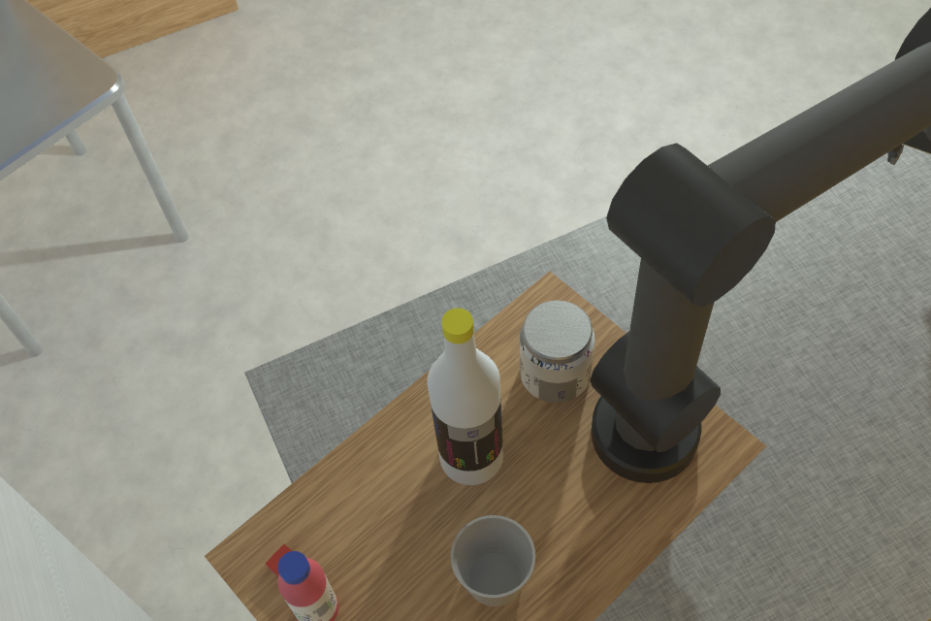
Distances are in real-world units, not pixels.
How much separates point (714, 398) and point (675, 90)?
1.43 m

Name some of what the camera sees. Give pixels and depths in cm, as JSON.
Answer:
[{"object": "bottle", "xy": [465, 404], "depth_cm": 103.6}]

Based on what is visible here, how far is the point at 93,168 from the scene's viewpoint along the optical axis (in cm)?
233.5

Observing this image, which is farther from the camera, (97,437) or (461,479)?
(97,437)

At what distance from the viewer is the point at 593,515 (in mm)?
1171

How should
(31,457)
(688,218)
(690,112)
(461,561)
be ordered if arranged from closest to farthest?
(688,218), (461,561), (31,457), (690,112)

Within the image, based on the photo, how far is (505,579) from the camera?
1.13 meters

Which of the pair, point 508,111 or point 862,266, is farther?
point 508,111

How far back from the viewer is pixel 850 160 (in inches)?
36.50

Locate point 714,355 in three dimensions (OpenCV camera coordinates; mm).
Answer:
(311, 56, 1277)

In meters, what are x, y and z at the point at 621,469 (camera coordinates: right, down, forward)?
(0.179, 0.183, 1.175)

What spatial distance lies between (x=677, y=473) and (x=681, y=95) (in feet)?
4.57

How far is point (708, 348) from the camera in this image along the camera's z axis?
4.209ft

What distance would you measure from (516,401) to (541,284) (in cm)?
17.6

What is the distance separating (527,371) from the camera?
1218 mm

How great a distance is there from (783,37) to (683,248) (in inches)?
72.09

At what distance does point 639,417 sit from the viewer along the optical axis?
1.08m

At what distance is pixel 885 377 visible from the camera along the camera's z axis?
4.096 feet
